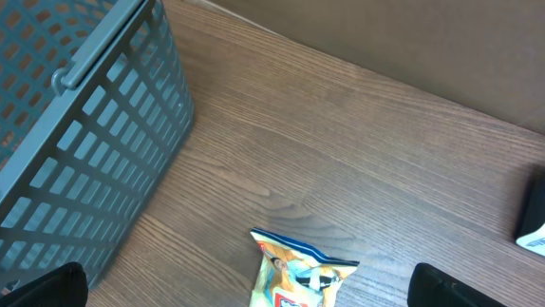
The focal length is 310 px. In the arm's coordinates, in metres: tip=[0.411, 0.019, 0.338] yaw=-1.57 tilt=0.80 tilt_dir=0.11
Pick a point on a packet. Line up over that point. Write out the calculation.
Packet: at (301, 275)
Where the gripper would land: (266, 281)
Gap right in the picture ≈ 0.041 m
Gap up in the picture ≈ 0.007 m
Picture right, in the arm's axes = (cos(yaw), sin(yaw)) = (cos(-1.57), sin(-1.57)) = (0.001, -1.000)
Picture up, in the arm's axes = (-sin(yaw), cos(yaw)) = (1.000, 0.001)
Move = gap right × picture right + gap up × picture up = 0.041 × (0.001, -1.000) + 0.007 × (1.000, 0.001) = (0.007, -0.041) m
Target = tip + move = (0.411, 0.019) + (0.007, -0.041) = (0.418, -0.022) m
Length of the move = √(0.007² + (-0.041)²) = 0.042 m
Already lined up (within 0.02 m)? 0.042 ≥ 0.02, so no
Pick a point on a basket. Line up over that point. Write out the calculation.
Basket: at (65, 103)
Where the gripper would land: (266, 281)
Gap right in the picture ≈ -0.136 m
Gap up in the picture ≈ 0.119 m
Picture right, in the arm's axes = (cos(yaw), sin(yaw)) = (cos(-1.57), sin(-1.57)) = (0.001, -1.000)
Picture up, in the arm's axes = (-sin(yaw), cos(yaw)) = (1.000, 0.001)
Move = gap right × picture right + gap up × picture up = -0.136 × (0.001, -1.000) + 0.119 × (1.000, 0.001) = (0.119, 0.136) m
Target = tip + move = (0.411, 0.019) + (0.119, 0.136) = (0.530, 0.155) m
Length of the move = √(0.119² + 0.136²) = 0.181 m
Already lined up (within 0.02 m)? 0.181 ≥ 0.02, so no
